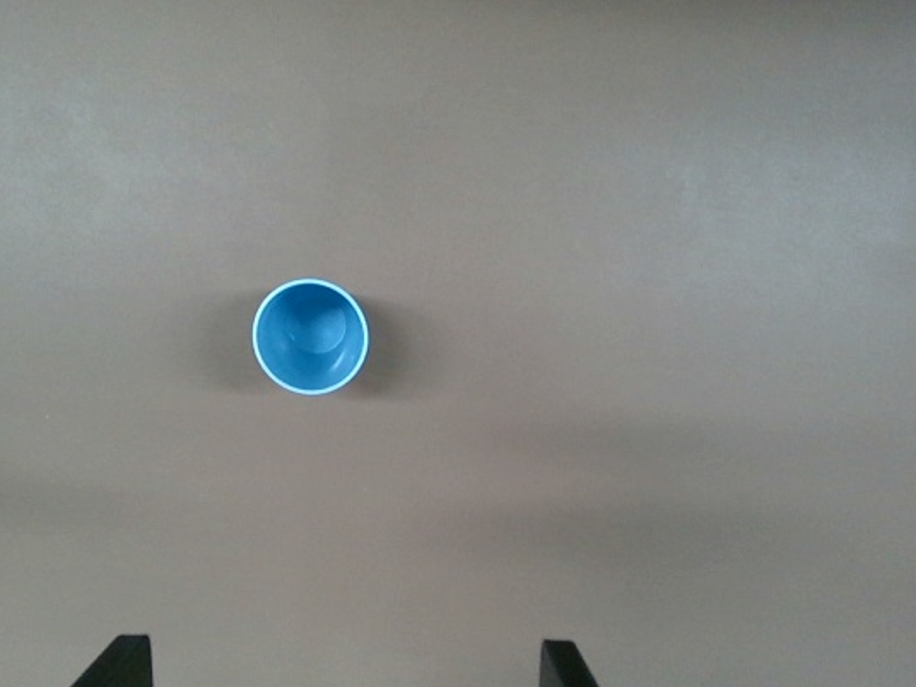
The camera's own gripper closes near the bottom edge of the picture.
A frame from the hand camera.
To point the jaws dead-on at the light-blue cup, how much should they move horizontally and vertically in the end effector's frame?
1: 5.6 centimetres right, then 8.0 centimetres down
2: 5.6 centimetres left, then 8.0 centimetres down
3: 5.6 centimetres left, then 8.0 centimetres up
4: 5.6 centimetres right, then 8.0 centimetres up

3

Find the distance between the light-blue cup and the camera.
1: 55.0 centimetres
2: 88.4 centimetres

1

